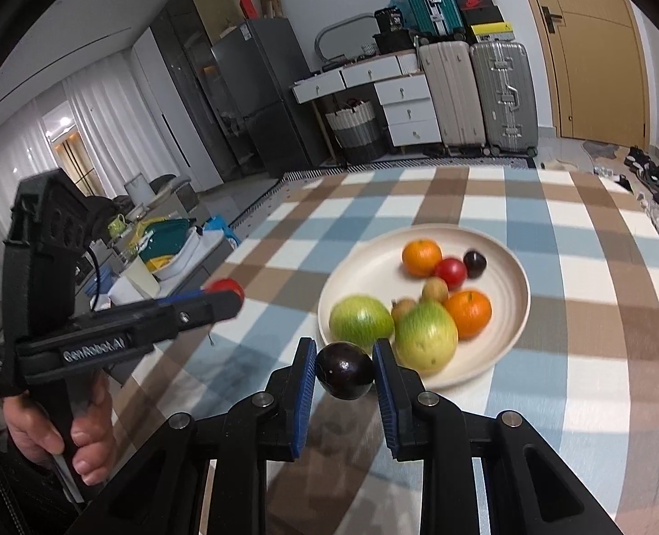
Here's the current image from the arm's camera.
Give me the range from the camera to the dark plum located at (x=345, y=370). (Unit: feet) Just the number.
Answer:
0.4
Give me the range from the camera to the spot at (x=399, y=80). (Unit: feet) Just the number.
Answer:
4.6
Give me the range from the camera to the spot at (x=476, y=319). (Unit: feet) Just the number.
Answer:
0.6
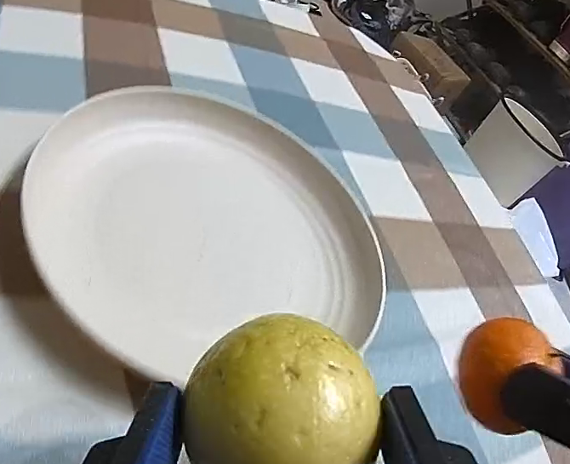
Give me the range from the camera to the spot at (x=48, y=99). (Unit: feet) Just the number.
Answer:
1.0
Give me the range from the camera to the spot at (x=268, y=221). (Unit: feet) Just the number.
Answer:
1.0
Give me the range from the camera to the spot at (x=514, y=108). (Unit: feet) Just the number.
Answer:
4.4
